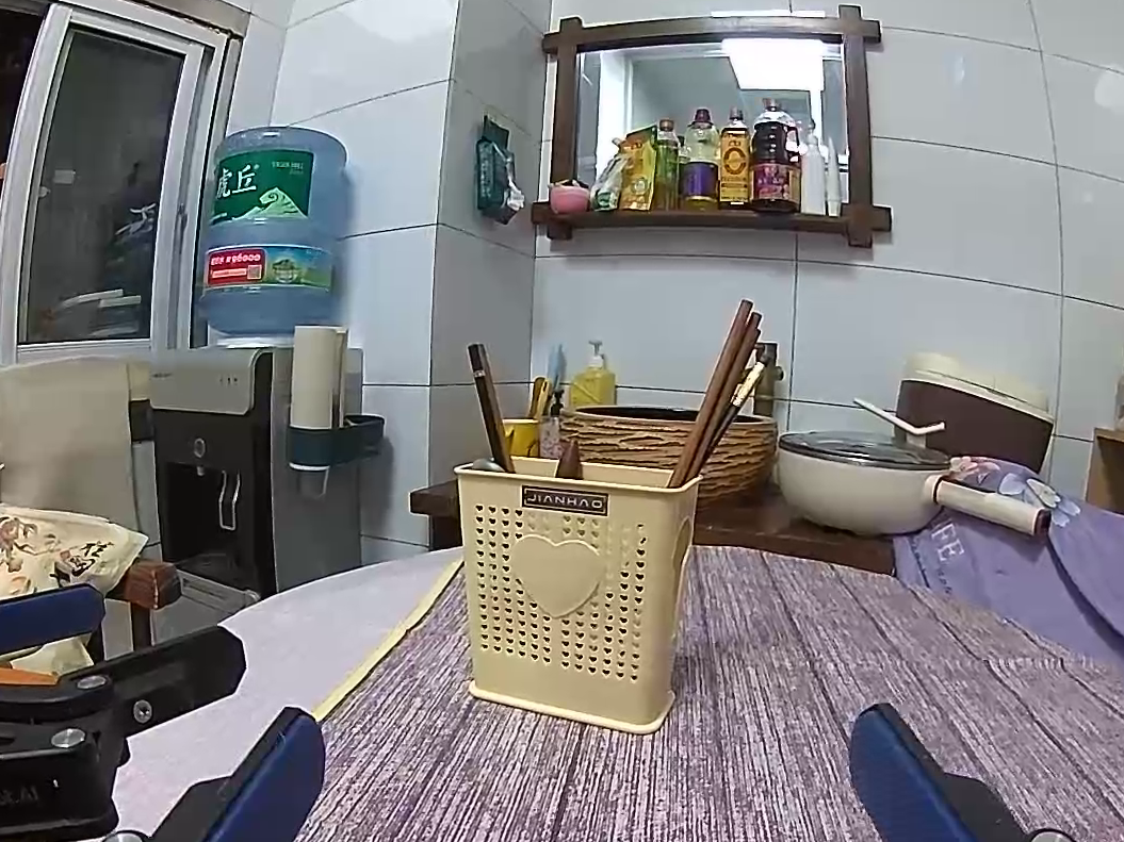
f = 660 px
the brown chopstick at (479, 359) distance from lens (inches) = 17.3
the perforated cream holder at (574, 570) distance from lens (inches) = 15.1
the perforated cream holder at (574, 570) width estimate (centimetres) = 13.4
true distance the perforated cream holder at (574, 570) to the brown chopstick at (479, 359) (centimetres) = 16.4
